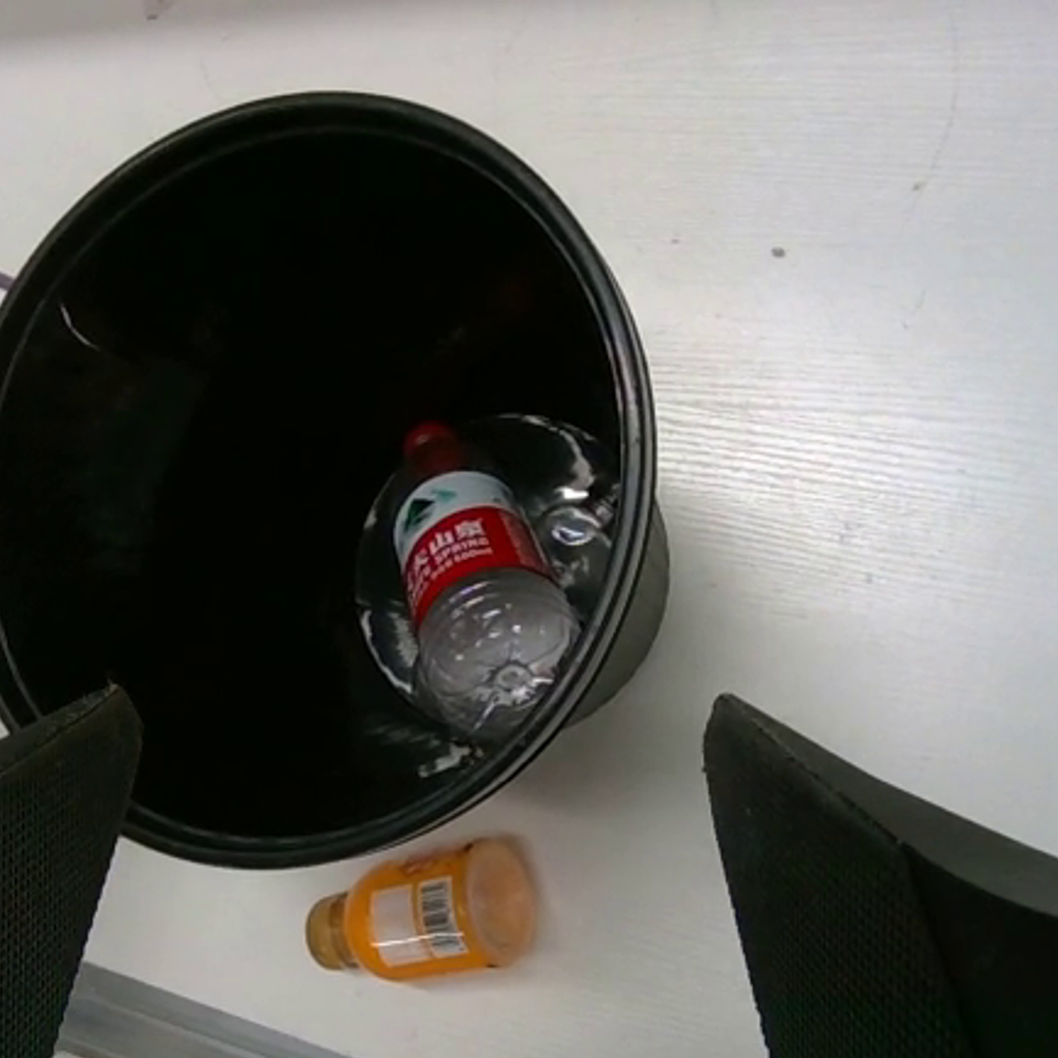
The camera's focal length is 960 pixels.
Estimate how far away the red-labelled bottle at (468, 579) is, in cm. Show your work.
Physical size ≈ 5.9 cm
Opposite edges: (407, 590), (547, 567)
Size in the image = √((547 - 407)² + (590 - 567)²) = 142 px
Distance = focal length · physical size / size in the image = 960 · 5.9 / 142 = 39.9 cm
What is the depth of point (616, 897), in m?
0.499
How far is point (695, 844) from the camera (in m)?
0.488
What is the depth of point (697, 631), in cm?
49.8
